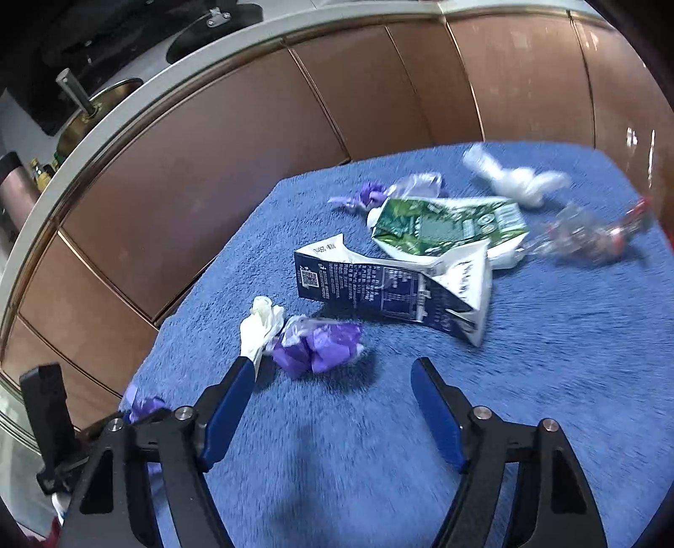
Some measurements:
Taking depth into account, the spot at (517, 279) and the spot at (272, 75) are 52.5 cm apart.
Measured from the camera, the spot at (499, 335) is 12.8 cm away.
The depth of the spot at (147, 364) is 28.7 cm.
The distance between the camera and the spot at (360, 359) comes out to 16.3 cm.
Depth comparison of the spot at (290, 322) and the spot at (350, 181): the farther is the spot at (350, 181).
